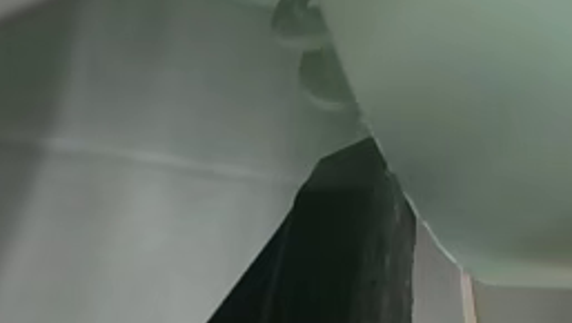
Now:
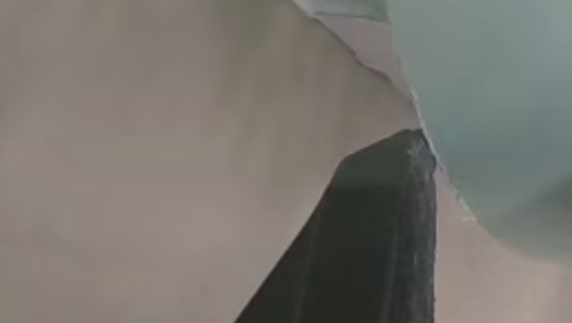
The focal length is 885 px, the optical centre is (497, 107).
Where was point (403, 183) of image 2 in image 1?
on the gripper
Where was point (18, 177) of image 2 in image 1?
out of view
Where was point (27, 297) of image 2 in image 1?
out of view
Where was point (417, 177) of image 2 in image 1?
on the gripper
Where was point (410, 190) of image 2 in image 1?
on the gripper
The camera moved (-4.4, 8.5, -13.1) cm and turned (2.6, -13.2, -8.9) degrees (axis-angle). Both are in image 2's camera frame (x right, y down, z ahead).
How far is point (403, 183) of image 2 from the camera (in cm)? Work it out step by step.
In image 1: it moves with the camera, so can't triangulate
Depth by eye ≈ 7.3 cm
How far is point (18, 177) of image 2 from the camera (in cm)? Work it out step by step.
In image 1: out of view, so can't triangulate
Depth by eye ≈ 11.9 cm
